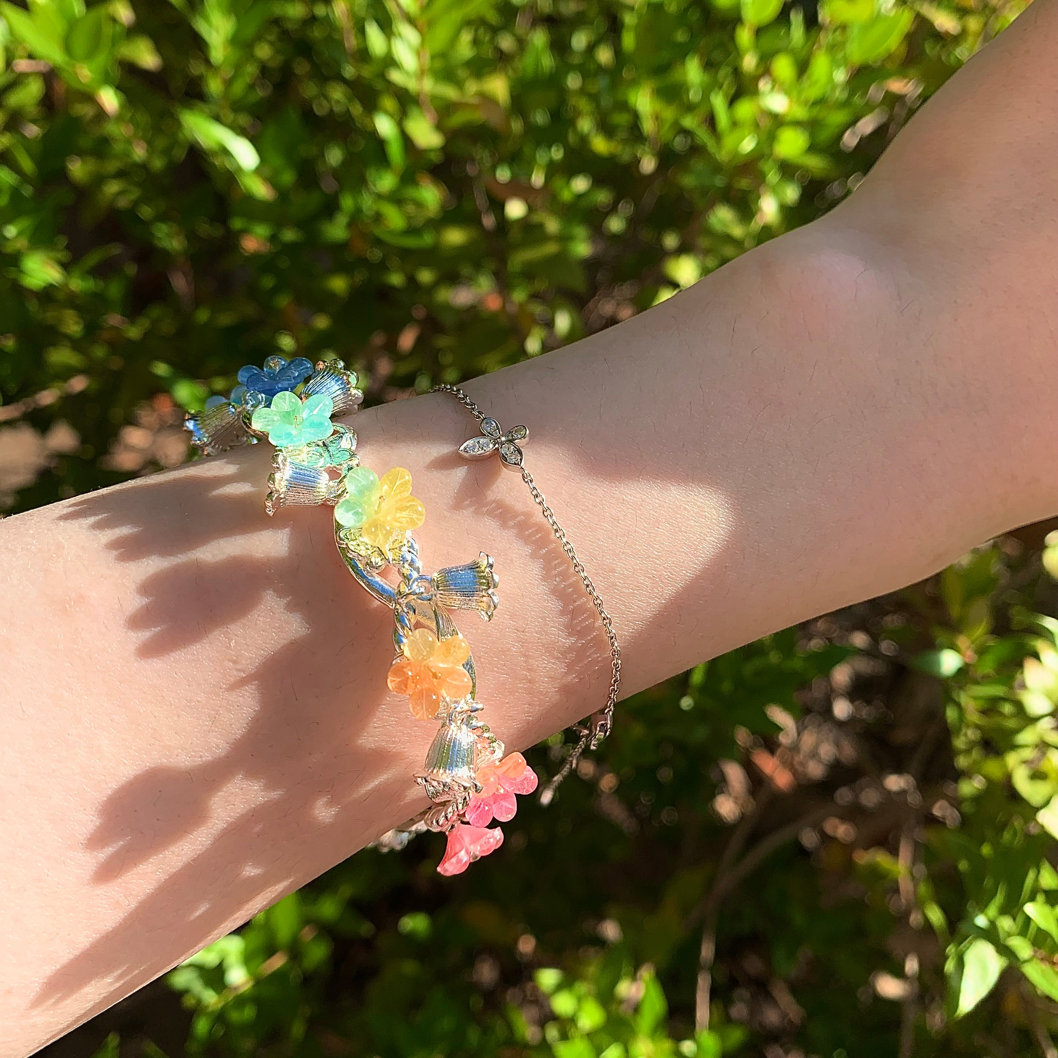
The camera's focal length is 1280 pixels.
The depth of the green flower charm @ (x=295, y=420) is 6.8 inches.
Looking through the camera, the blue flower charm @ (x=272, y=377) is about 7.2 inches away.
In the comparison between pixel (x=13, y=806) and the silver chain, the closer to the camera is pixel (x=13, y=806).
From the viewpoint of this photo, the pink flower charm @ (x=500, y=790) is 7.0 inches away.
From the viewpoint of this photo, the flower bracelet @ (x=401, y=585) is 6.6 inches away.
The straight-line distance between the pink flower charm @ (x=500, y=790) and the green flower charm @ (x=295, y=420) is 2.3 inches.
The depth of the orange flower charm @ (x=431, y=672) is 6.5 inches.
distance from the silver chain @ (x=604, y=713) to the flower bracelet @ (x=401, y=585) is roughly 1.5 inches
